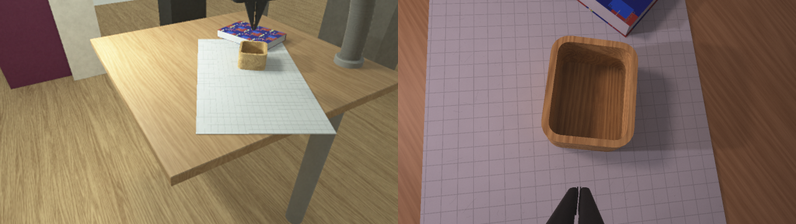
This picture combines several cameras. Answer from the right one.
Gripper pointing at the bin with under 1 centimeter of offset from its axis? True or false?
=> False
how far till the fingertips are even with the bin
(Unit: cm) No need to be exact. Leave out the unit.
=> 17
